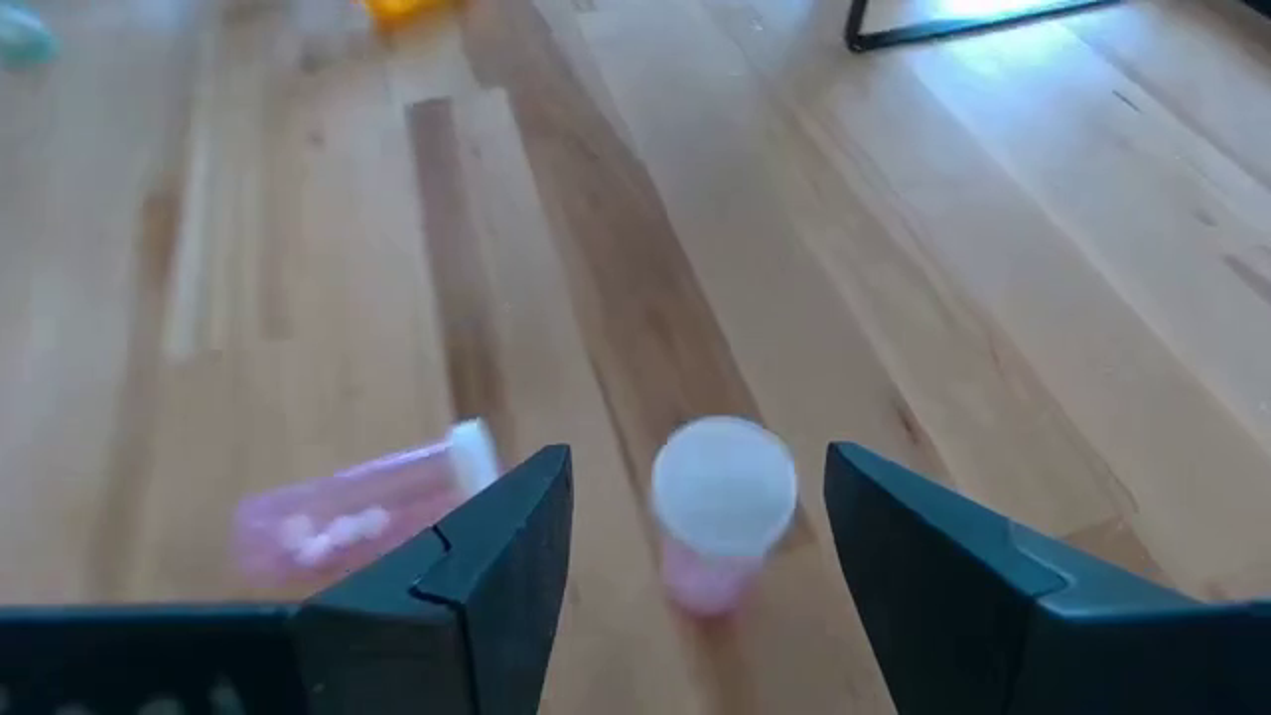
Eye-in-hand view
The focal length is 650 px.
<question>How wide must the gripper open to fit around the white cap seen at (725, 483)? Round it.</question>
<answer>1 in</answer>
